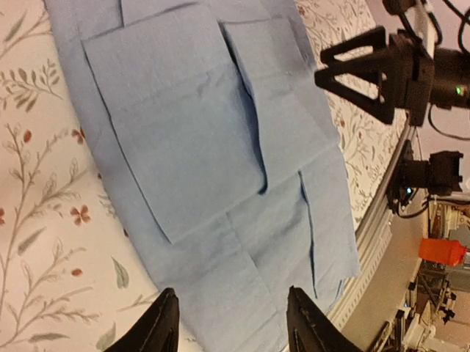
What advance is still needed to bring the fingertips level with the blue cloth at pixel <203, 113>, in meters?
0.131 m
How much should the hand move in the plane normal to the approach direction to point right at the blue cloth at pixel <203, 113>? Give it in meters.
0.024 m left, then 0.047 m up
